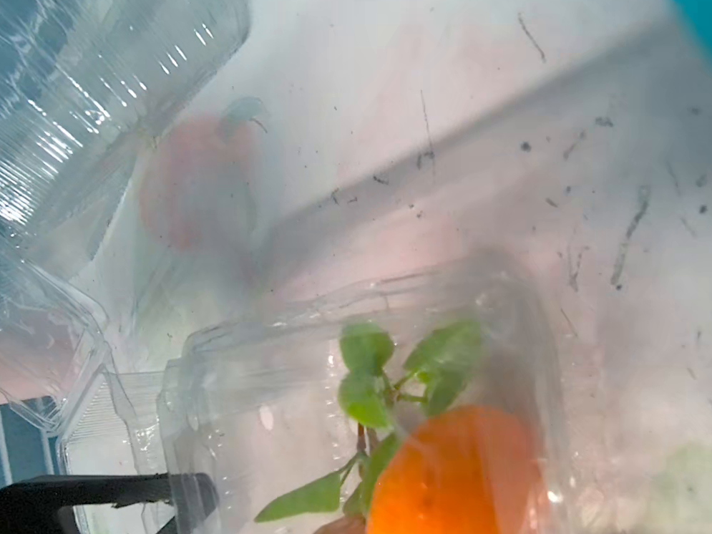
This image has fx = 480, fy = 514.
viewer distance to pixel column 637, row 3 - 13 cm
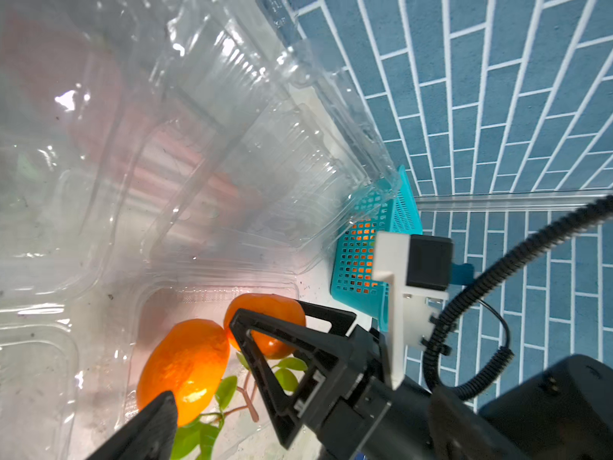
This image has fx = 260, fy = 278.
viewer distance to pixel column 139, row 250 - 19 cm
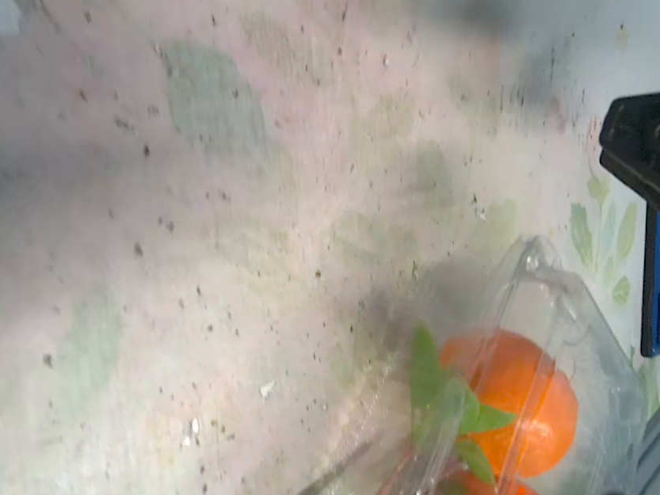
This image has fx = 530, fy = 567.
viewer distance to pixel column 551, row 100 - 33 cm
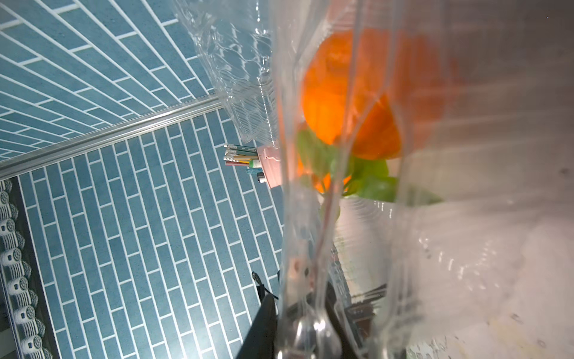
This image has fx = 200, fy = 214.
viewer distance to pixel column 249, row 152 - 42 cm
